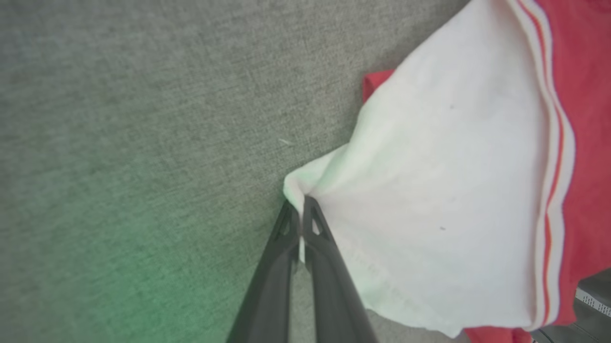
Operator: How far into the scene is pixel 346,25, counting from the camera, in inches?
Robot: 3 inches
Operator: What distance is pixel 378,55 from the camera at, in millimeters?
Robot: 82 millimeters
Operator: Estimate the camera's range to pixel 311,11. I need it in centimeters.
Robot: 7 centimeters
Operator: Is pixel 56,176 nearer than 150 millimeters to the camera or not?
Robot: Yes
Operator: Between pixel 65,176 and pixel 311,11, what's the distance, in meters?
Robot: 0.09 meters
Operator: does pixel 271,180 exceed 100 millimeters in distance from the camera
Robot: No
